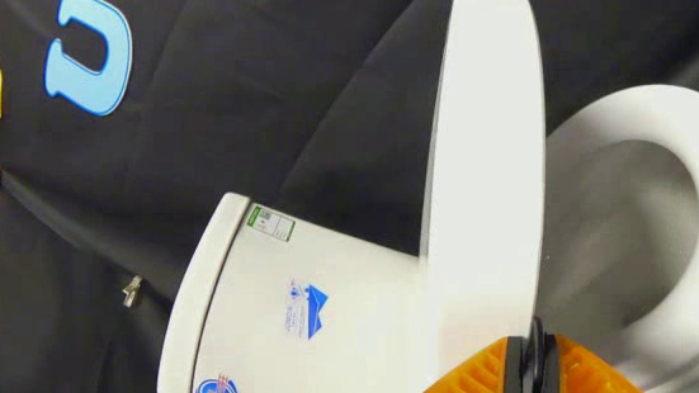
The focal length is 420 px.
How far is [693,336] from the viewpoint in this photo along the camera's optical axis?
175mm

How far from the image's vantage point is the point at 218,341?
1.441 ft

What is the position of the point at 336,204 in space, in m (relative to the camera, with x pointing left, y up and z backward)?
(0.028, -0.020, -0.898)

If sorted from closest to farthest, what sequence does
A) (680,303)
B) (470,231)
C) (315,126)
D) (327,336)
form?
(470,231), (680,303), (327,336), (315,126)

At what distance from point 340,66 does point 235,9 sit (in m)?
0.232

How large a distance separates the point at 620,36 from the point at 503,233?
678 mm

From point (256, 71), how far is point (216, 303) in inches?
17.98

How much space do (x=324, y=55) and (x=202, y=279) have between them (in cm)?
44.8

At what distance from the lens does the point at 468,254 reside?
12.7cm

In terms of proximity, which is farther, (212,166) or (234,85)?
(212,166)

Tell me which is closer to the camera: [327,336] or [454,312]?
[454,312]

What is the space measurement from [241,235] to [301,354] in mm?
195

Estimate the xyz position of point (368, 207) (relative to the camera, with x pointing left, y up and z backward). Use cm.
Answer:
(-4.0, -2.6, -89.5)

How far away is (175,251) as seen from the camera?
1076mm

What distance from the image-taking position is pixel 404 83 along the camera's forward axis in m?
0.696

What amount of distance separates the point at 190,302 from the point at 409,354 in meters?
0.289

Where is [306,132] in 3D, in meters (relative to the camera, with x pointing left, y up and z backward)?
(0.087, 0.135, -0.790)

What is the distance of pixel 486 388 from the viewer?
0.344 feet

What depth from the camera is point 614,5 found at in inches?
20.54

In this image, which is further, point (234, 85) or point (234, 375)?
point (234, 85)

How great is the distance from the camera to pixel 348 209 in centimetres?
90.6

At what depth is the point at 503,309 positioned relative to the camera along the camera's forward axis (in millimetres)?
127

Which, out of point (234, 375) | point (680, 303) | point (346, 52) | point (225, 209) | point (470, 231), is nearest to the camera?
point (470, 231)
